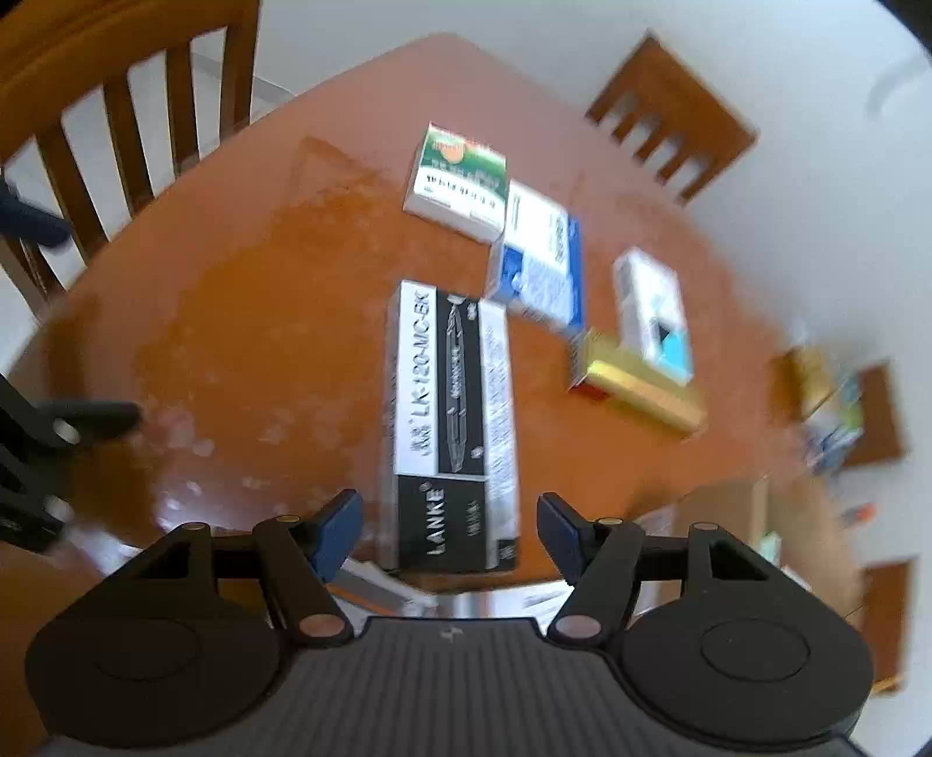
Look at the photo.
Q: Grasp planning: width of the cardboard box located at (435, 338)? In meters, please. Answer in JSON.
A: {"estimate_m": 0.064}
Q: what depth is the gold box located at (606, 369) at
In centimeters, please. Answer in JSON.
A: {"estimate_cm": 26.4}
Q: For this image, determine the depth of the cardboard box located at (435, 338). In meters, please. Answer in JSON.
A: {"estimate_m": 0.214}
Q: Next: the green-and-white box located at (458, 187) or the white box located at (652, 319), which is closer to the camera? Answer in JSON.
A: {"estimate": "green-and-white box"}
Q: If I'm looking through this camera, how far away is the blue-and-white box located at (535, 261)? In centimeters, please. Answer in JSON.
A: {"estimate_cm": 27.4}
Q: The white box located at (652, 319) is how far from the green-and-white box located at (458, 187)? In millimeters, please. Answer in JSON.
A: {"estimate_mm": 179}
